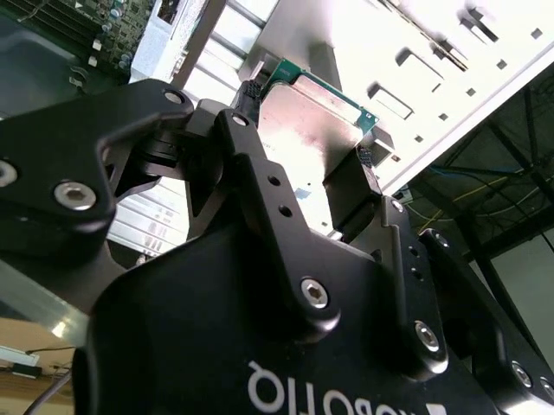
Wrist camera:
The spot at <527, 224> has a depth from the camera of 52.5 inches.
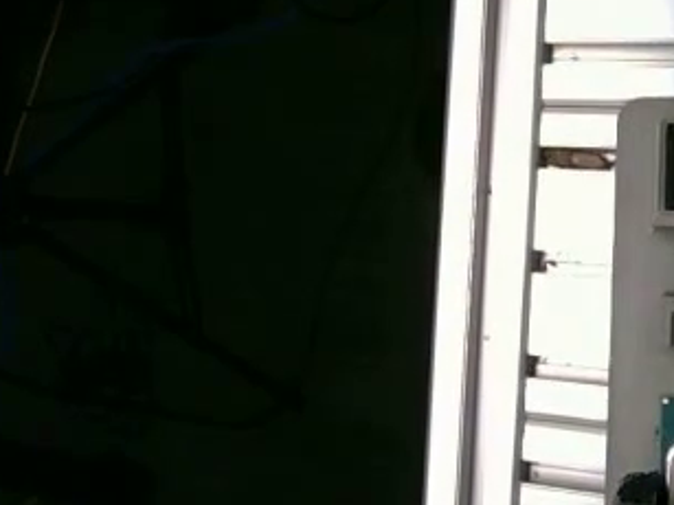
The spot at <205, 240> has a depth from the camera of 51.2 inches.
